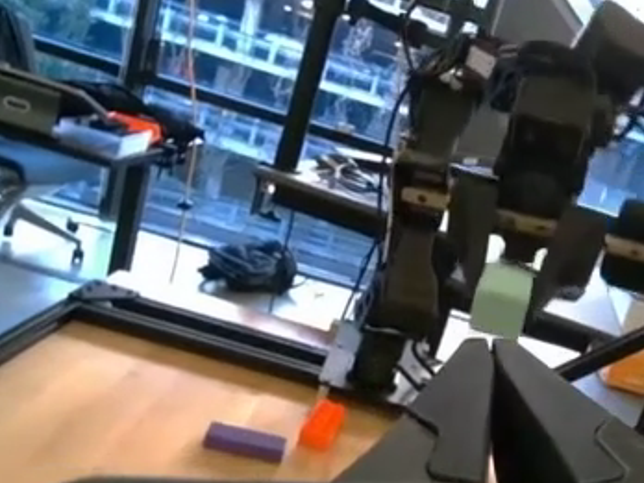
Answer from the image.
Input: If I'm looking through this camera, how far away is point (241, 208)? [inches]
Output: Close to 142.3 inches.
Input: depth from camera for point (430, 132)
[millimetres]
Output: It's roughly 683 millimetres from the lens.
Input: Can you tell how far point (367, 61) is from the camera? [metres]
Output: It's roughly 3.341 metres from the lens.
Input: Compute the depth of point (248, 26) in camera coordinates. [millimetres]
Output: Close to 3488 millimetres.
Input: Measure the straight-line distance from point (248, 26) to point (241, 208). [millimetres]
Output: approx 1012 millimetres
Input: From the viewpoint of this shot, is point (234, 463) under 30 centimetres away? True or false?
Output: False
